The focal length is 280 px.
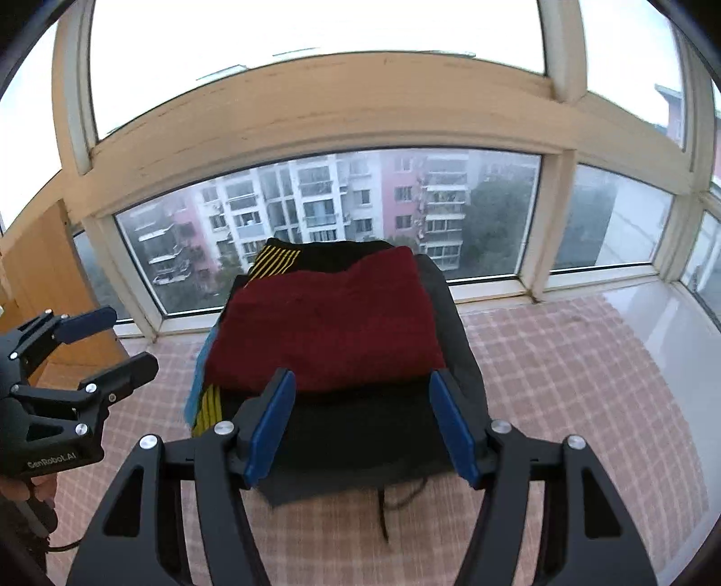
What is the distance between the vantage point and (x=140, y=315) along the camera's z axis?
51.2cm

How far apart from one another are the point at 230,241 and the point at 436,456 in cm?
49.2

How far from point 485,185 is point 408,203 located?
6.16 inches

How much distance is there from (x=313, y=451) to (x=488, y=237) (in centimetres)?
50.7

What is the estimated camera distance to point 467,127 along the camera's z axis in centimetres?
32.3

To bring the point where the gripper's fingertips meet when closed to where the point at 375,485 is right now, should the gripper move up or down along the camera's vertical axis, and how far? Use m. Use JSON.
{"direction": "down", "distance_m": 0.106}

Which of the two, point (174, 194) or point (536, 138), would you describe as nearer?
point (536, 138)

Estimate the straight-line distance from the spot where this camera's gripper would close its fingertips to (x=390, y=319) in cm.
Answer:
10.5

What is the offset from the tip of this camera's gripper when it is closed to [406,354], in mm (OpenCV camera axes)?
(34, 3, 77)

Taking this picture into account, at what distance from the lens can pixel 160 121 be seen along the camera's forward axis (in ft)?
0.887

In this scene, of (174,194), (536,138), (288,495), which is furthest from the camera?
(174,194)

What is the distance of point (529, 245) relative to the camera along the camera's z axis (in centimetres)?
50.5

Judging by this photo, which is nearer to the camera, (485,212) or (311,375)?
(311,375)

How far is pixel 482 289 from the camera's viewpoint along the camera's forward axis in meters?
0.565

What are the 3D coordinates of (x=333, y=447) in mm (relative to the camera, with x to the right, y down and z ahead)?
(-20, 113, 195)

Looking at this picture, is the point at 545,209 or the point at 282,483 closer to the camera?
the point at 282,483

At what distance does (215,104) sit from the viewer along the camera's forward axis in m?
0.275

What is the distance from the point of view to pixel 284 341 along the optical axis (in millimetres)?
234

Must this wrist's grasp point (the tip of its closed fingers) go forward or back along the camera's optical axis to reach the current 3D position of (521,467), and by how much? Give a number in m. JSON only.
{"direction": "back", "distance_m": 0.073}

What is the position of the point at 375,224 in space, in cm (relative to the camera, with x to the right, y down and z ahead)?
(2.8, -14.0, 49.2)

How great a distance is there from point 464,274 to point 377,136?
0.358 metres

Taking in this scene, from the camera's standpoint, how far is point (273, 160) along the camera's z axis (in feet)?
1.189

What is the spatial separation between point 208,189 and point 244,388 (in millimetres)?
374

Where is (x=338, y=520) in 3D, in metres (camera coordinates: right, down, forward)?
(-0.027, 0.276, 0.270)

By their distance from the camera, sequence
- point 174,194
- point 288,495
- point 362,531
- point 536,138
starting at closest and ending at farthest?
point 288,495 < point 362,531 < point 536,138 < point 174,194

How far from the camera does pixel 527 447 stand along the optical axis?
0.064 meters

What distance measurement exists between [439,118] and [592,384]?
0.514m
